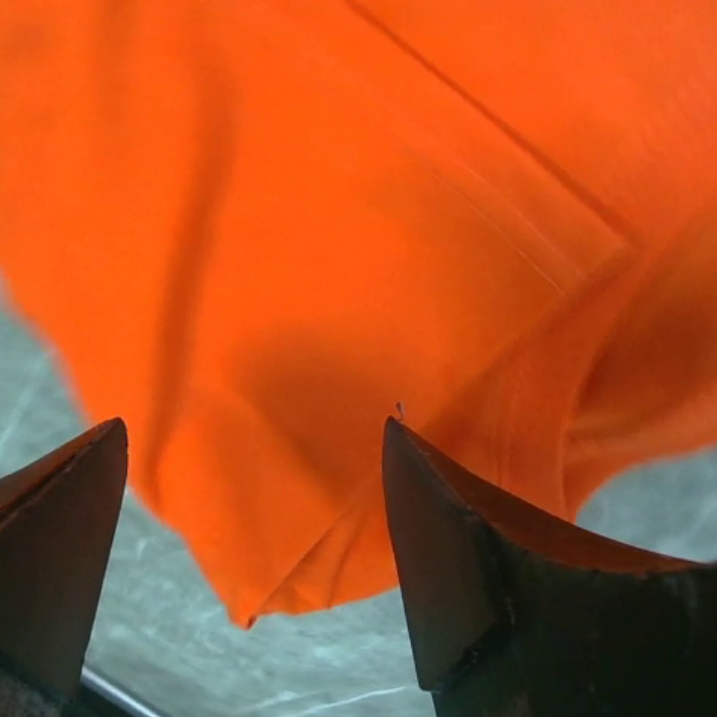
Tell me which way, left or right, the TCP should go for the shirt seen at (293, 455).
right

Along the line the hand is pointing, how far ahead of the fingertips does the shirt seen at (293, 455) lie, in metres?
0.022

